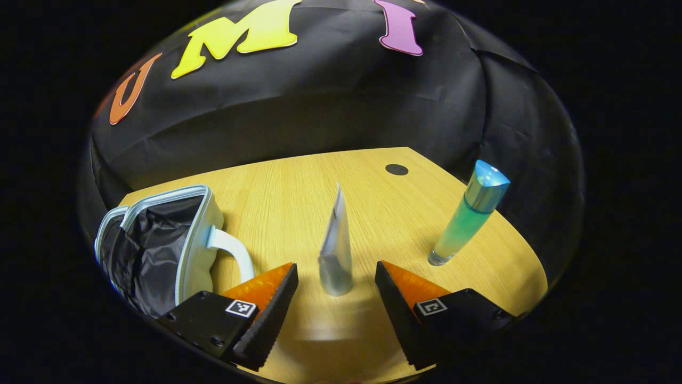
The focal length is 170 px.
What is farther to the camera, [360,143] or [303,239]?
[360,143]

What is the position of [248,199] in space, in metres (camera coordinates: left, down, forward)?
(0.169, 0.011, 0.280)

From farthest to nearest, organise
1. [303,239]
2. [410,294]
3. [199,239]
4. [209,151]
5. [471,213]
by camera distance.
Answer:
1. [209,151]
2. [303,239]
3. [199,239]
4. [471,213]
5. [410,294]

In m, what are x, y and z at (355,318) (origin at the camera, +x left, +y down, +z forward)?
(-0.016, 0.142, 0.127)

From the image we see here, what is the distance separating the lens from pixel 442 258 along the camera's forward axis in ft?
0.528

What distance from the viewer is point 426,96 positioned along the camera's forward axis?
373 millimetres

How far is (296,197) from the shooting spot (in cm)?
28.5

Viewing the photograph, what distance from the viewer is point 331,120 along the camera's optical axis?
1.248 ft

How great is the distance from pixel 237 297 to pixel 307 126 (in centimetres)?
40.1

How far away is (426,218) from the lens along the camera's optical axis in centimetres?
24.1

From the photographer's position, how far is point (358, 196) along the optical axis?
0.944 feet

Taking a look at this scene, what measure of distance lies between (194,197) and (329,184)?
0.240 metres

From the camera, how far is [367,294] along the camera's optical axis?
0.496 ft

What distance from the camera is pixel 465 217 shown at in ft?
0.379

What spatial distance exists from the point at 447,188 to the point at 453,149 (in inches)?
13.53

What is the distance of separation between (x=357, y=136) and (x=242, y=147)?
303 mm

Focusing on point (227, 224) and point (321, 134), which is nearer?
point (227, 224)
